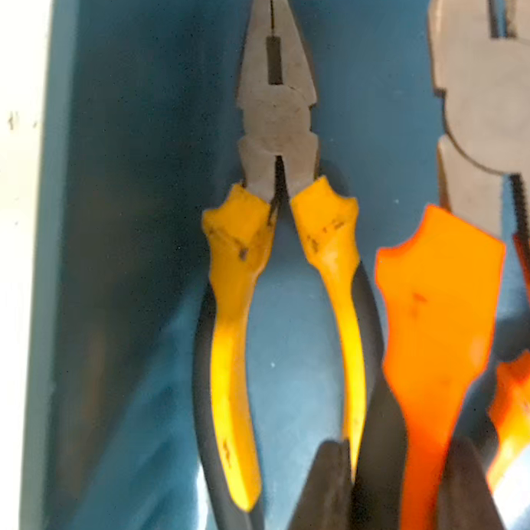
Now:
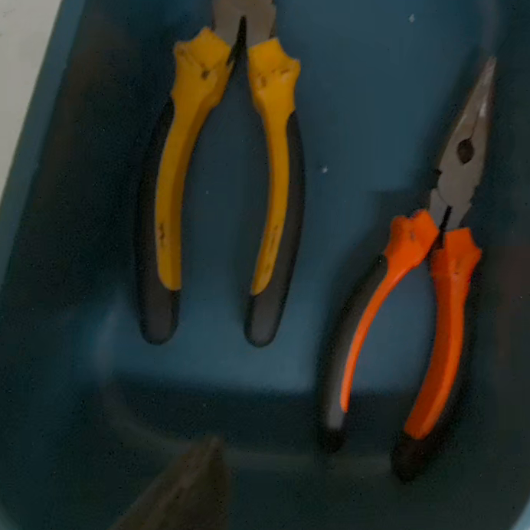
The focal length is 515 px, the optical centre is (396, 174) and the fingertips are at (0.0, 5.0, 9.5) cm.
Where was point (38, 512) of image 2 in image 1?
out of view
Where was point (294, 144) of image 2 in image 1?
[364, 308]
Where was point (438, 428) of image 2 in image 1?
out of view
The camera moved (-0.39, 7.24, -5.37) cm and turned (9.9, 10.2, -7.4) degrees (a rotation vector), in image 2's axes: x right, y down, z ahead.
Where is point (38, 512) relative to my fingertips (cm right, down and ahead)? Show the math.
Same point in image 1: out of view, so can't triangulate
Depth ≈ 12.8 cm
Right of the camera ≈ -8.9 cm
Down from the camera ≈ 7.9 cm
From the fingertips = (right, down, depth) - fingertips = (-8.9, 7.9, 12.8) - (0.0, 5.0, 9.5) = (-8.9, 2.9, 3.3) cm
Would the fingertips close on that exact spot? no
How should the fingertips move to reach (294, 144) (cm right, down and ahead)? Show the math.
Same point in image 1: (364, 308)
Lens distortion: small
Corrected for the turn = (364, 308) rotated by (-9.9, -10.2, 7.4) degrees = (240, 402)
Disparity in y = 402 - 144 = 258 px
Pixels from centre = 402 - 174 = 228 px
Depth = (focal length · move down - pixels from centre · move ahead) / disparity = (515 · 7.24 - 228 · (-5.37)) / 258 = (3728.6 - (-1224.36)) / 258 = 4952.96 / 258 = 19.2 cm
Right of the camera = (x - centre x) · depth / focal length = (294 - 396) · 19.2 / 515 = -3.8 cm
Down from the camera = (y - centre y) · depth / focal length = (144 - 174) · 19.2 / 515 = -1.1 cm
From the fingertips = (right, down, depth) - fingertips = (-3.8, -1.1, 19.2) - (0.0, 5.0, 9.5) = (-3.8, -6.1, 9.7) cm
Would the fingertips close on that exact spot? no
